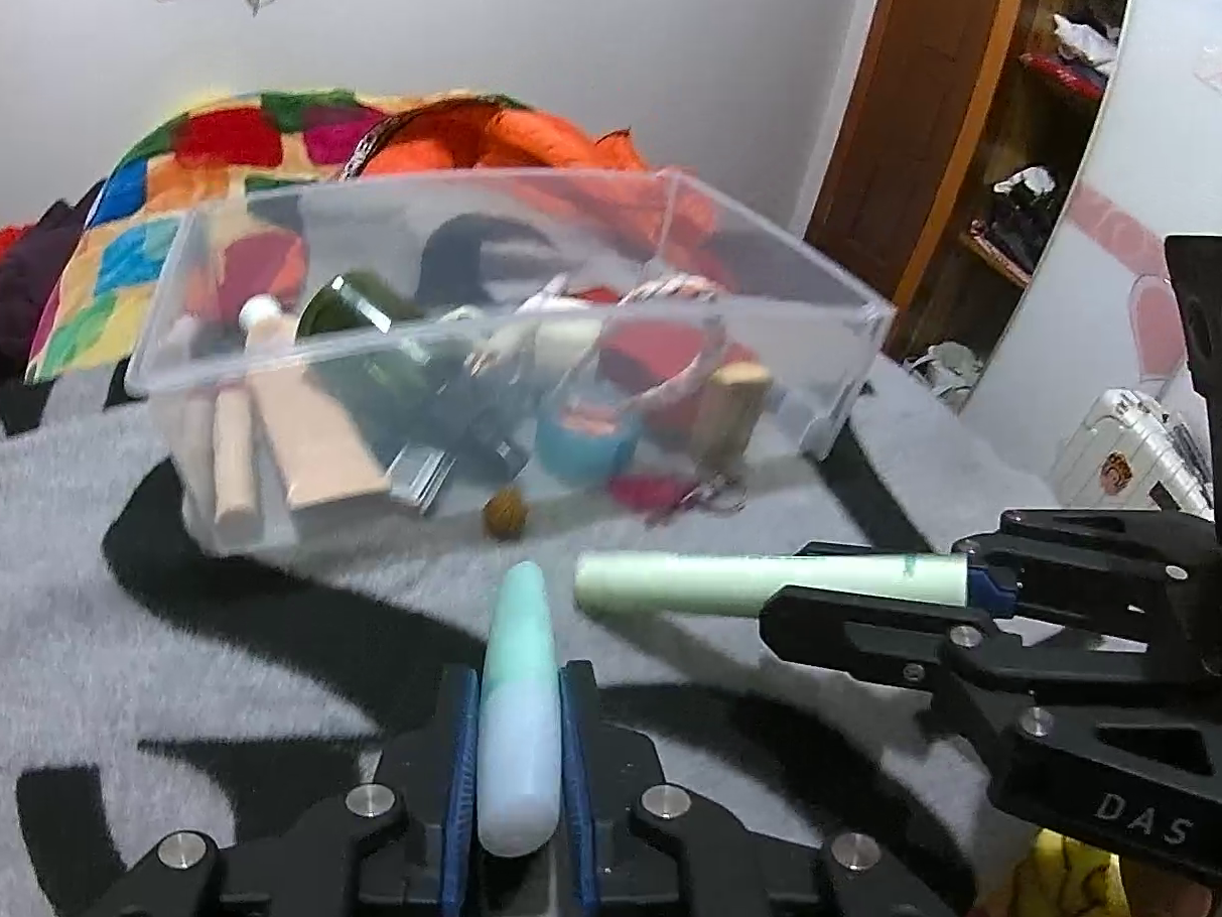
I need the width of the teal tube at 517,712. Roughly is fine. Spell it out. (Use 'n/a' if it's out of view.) fifteen millimetres
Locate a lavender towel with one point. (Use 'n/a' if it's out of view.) n/a
